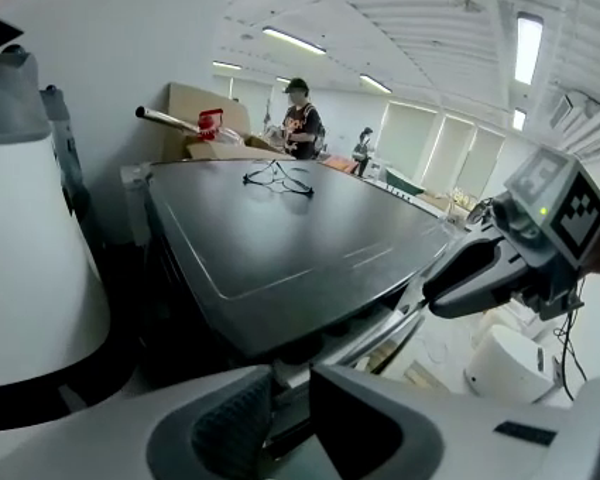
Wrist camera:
### From this vantage point, how far off is the spot at x=427, y=284 (m)? Digits only.
0.217

### Taking 2 metres as the threshold, is the spot at x=148, y=98 beyond it from the camera? Answer yes or no.
No

### Please tell me whether the spot at x=314, y=237 or the spot at x=400, y=184 is farther from the camera.
spot at x=400, y=184

### distance camera the spot at x=229, y=315
Answer in m. Digits only.
0.143

